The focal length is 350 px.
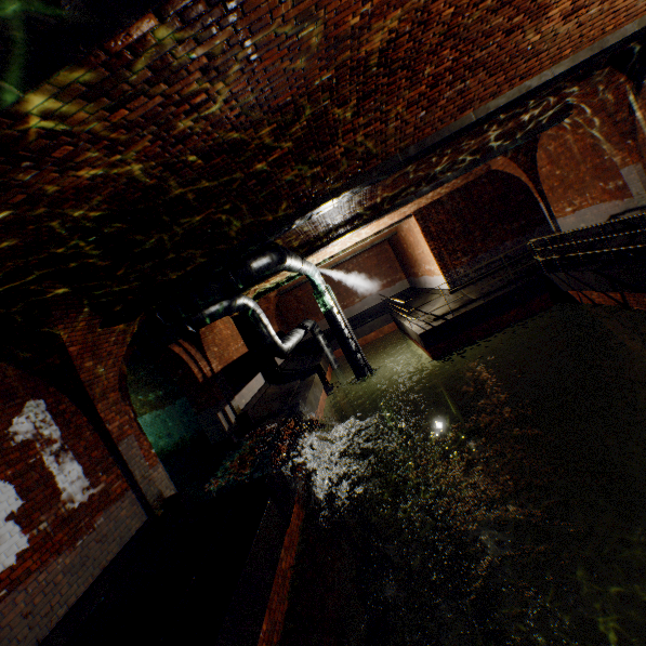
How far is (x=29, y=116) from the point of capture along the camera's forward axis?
5.98 feet

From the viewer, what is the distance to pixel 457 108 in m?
5.14

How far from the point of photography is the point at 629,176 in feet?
33.3

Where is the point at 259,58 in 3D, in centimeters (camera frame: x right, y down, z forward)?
(-47, -193, 251)

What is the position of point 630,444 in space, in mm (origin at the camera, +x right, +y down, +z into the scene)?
(8929, 3529, 10241)

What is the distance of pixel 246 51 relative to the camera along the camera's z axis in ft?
7.67

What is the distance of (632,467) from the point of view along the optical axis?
961 cm

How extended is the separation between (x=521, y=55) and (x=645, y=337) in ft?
29.2

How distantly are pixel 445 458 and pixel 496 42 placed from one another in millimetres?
13260

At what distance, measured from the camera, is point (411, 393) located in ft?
70.6

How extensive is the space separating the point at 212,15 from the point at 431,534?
12.7 metres

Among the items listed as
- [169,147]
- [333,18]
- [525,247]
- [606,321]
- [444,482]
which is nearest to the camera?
[333,18]

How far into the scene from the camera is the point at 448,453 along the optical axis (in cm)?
1376

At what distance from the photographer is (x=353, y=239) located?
15023 millimetres

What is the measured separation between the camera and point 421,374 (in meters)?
21.9

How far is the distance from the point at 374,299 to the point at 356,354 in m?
10.3

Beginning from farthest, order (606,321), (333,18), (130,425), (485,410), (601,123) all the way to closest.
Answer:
1. (485,410)
2. (606,321)
3. (601,123)
4. (130,425)
5. (333,18)

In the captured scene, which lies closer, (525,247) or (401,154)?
(401,154)

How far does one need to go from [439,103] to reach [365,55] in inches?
81.7

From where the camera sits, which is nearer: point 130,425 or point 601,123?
point 130,425

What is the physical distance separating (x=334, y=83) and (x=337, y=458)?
38.4 ft

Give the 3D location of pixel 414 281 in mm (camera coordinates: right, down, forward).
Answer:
(5914, -2639, 22392)
